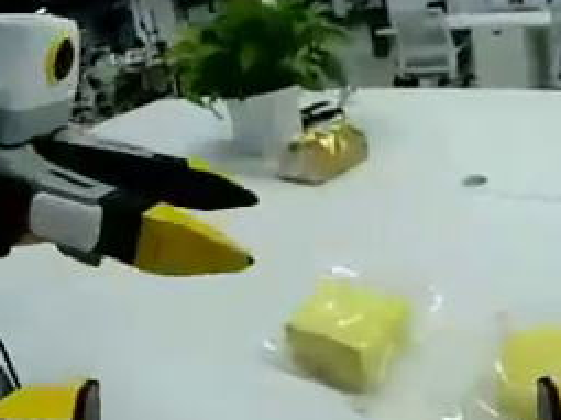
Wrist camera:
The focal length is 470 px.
### Is the square block at column 348, row 328's width bigger than 0.06 m?
yes

### From the square block at column 348, row 328, how far is the round block at column 546, row 363 (m)? No need to be exact. Number only.
0.15

### Need the farther of the round block at column 546, row 363 and the square block at column 348, row 328 from the camera.
square block

